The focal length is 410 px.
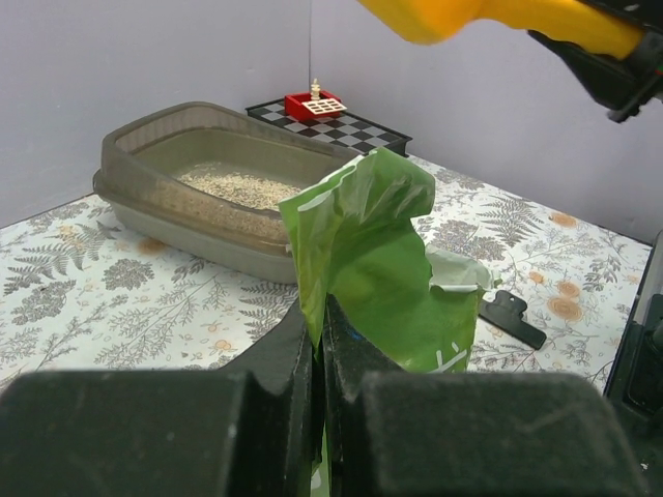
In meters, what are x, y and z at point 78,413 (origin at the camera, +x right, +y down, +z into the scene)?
(-0.019, 0.013, 0.032)

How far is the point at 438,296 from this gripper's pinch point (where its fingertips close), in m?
0.079

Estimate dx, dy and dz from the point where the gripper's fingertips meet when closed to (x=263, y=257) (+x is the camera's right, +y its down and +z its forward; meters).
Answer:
(-0.065, -0.012, 0.303)

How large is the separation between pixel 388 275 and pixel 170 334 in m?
0.325

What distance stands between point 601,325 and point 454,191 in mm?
316

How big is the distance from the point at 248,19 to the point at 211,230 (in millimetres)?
512

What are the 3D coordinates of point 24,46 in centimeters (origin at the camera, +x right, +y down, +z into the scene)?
(-38.6, -26.6, 51.9)

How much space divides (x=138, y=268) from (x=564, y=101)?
26.78 inches

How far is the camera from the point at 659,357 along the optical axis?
0.430 m

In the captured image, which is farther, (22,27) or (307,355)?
(22,27)

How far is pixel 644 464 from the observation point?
351 millimetres

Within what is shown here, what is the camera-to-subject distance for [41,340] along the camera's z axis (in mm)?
416

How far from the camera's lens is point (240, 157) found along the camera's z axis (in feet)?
2.301

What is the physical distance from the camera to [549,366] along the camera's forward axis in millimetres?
425

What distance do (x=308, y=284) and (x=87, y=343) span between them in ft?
1.326

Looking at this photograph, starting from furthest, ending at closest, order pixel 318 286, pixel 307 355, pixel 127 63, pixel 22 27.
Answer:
pixel 127 63, pixel 22 27, pixel 318 286, pixel 307 355

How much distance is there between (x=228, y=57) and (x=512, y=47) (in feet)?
1.647

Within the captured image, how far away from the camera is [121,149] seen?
1.650 ft

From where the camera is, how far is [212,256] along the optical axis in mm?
505

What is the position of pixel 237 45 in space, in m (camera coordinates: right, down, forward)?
(-0.163, -0.395, 0.769)

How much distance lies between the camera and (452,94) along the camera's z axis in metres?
0.745

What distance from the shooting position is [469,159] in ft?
2.555

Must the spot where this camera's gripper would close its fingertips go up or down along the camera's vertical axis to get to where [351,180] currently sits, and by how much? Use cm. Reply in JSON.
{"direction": "up", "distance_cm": 3.7}

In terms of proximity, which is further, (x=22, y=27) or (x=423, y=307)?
(x=22, y=27)

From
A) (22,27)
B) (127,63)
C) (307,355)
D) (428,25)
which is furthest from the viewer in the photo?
(127,63)

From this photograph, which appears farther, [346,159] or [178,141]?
[178,141]

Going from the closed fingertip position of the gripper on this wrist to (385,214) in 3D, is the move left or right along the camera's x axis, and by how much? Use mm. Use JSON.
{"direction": "right", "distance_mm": 27}
